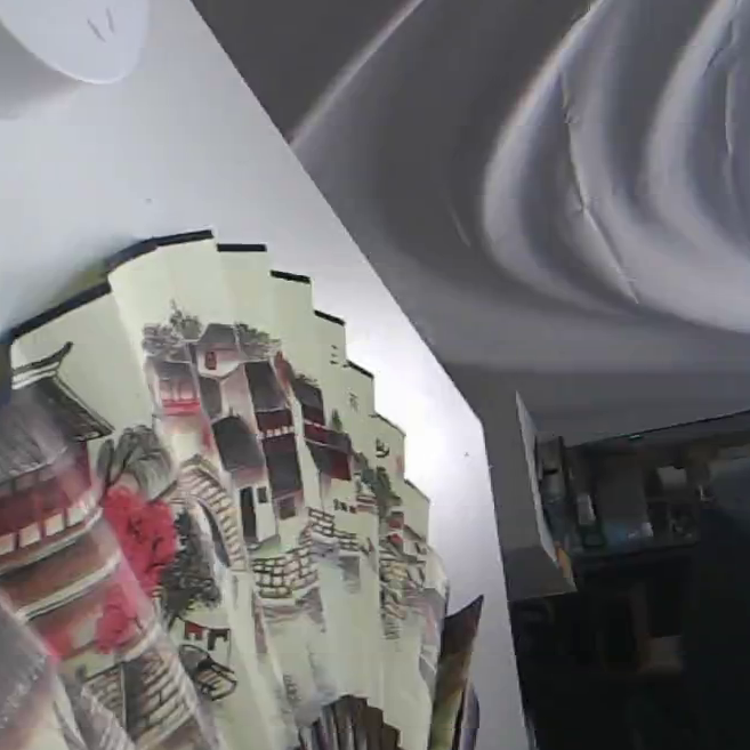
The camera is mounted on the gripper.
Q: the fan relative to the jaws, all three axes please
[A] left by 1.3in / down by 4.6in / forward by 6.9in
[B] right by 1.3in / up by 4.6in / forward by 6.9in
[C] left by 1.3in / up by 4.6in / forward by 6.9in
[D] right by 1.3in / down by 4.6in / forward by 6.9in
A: [A]
